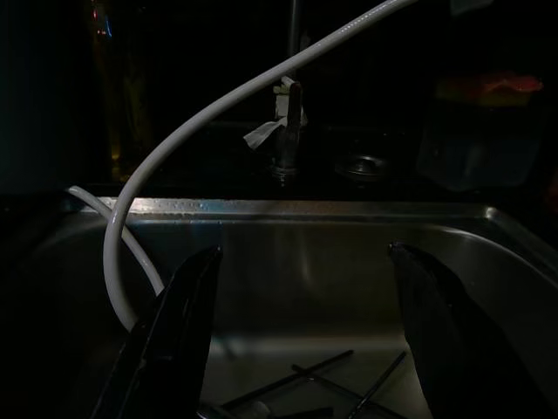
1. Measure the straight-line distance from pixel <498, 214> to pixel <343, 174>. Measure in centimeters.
My estimate is 19.8 cm.
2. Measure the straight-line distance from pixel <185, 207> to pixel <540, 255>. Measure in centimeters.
My estimate is 39.1 cm.
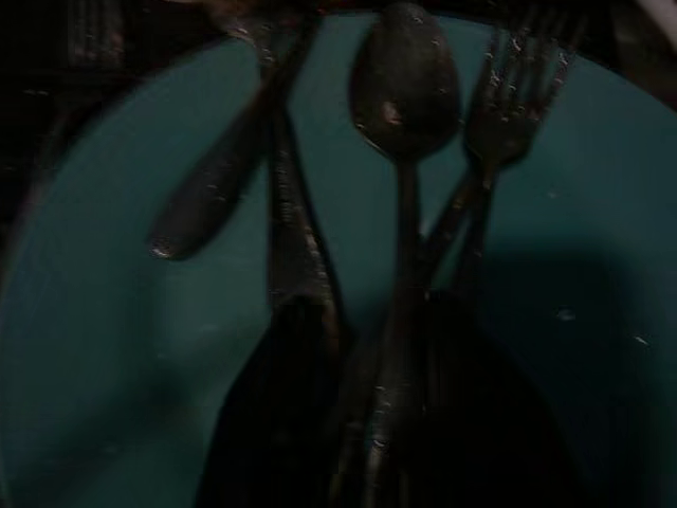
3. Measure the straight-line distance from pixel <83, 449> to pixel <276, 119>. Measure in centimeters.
My estimate is 11.1 cm.
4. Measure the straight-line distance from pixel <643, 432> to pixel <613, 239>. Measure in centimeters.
My estimate is 5.5 cm.
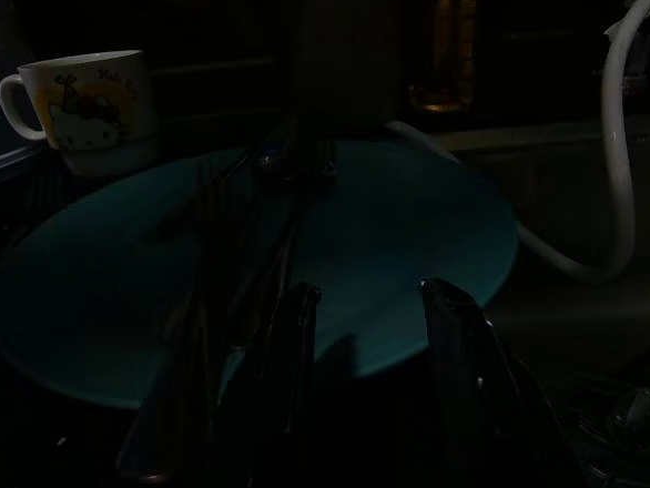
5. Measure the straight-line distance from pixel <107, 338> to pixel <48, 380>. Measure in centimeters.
My estimate is 3.6 cm.
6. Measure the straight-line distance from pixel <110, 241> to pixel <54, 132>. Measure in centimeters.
My estimate is 15.4 cm.
